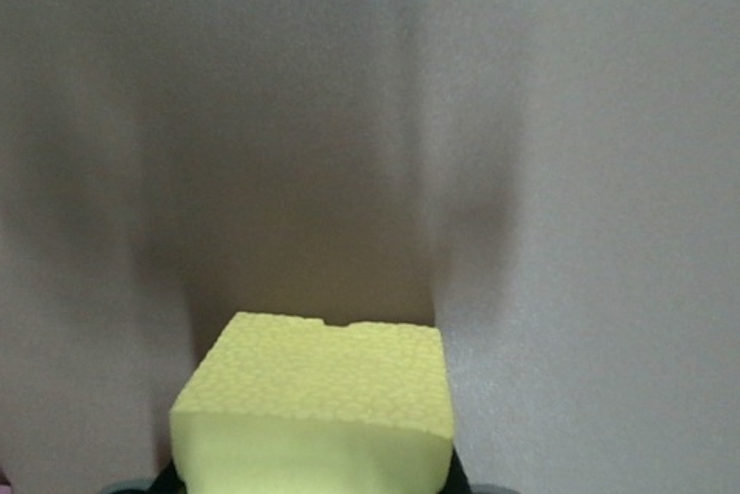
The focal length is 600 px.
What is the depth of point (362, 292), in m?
0.172
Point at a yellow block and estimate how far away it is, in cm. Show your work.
Pixel: (312, 427)
Endpoints: (176, 462), (449, 462)
Size in pixels = 449 - 176 = 273 px
Physical size: about 5.5 cm
Depth = focal length * physical size / size in pixels = 600 * 5.5 / 273 = 12.1 cm
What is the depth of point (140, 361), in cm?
17.9
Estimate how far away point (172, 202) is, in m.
0.166
